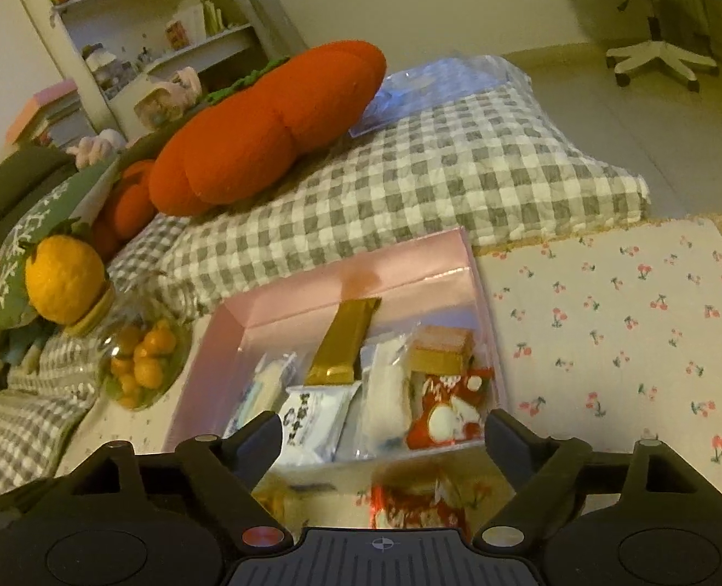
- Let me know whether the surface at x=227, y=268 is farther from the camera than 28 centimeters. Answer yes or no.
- Yes
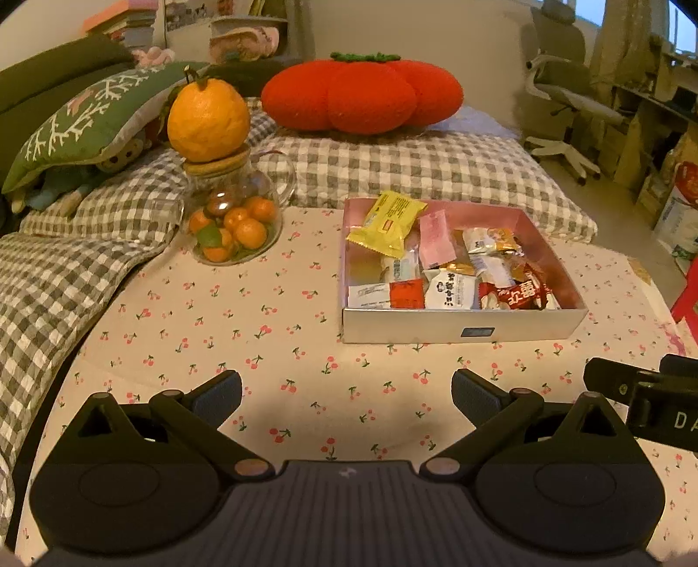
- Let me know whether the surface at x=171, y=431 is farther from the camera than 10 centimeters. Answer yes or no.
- No
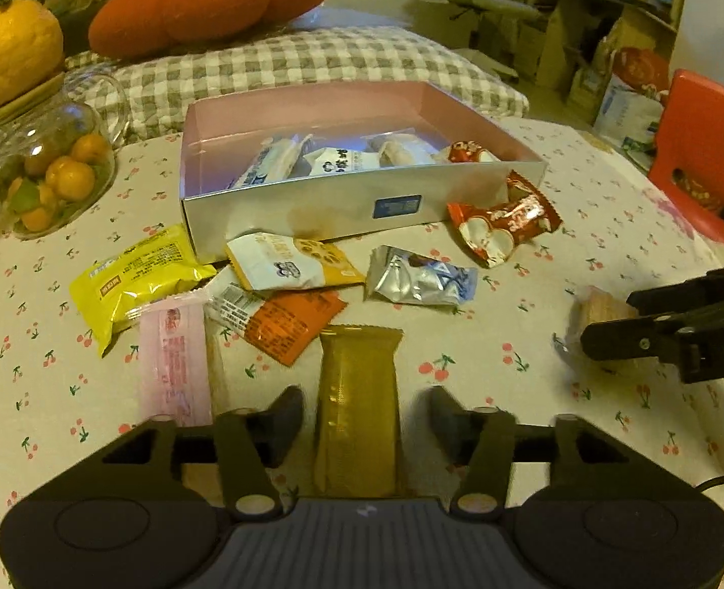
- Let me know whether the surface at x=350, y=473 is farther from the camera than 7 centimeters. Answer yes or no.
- Yes
